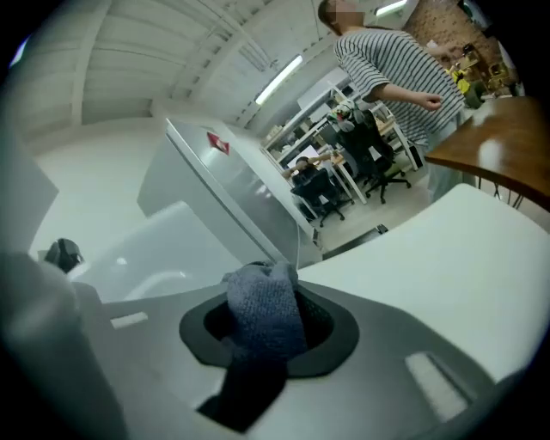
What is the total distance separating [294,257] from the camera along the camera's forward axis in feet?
1.802

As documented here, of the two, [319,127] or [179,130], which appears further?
[319,127]

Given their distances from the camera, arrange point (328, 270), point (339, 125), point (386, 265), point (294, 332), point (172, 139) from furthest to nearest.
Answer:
point (339, 125), point (172, 139), point (328, 270), point (386, 265), point (294, 332)

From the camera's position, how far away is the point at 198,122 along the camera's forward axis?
118.9 centimetres

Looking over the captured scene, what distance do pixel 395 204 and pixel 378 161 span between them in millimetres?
432

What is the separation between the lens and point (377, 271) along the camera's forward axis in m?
0.175

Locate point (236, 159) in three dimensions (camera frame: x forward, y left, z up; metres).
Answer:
(0.714, 0.223, 0.339)

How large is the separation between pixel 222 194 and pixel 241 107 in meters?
2.599

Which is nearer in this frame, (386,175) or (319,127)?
(386,175)

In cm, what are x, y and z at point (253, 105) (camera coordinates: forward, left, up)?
(208.2, 42.3, 220.3)

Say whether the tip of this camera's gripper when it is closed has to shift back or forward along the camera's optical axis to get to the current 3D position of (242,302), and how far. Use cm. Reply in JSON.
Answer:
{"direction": "back", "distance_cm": 4.4}

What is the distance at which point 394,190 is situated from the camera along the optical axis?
1.085m

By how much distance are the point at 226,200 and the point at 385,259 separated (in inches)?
17.98

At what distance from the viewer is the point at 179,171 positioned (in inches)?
16.57

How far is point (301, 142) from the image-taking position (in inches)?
82.57

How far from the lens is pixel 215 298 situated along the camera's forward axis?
6.7 centimetres

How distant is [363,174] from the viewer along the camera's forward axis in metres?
1.221

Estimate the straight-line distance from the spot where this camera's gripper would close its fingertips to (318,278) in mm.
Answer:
203

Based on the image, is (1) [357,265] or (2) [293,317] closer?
(2) [293,317]

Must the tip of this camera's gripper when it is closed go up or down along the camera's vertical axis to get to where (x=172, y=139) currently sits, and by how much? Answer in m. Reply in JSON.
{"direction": "up", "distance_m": 0.359}

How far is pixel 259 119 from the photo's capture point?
91.88 inches

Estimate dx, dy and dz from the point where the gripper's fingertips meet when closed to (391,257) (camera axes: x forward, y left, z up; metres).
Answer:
(0.065, -0.206, -0.016)

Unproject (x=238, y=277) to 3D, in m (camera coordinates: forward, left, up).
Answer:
(0.075, 0.022, -0.038)

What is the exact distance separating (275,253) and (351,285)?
0.995 ft

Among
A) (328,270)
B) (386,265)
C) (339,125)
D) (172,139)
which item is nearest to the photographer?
(386,265)

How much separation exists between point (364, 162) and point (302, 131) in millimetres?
1568

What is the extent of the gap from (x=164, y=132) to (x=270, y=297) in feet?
2.236
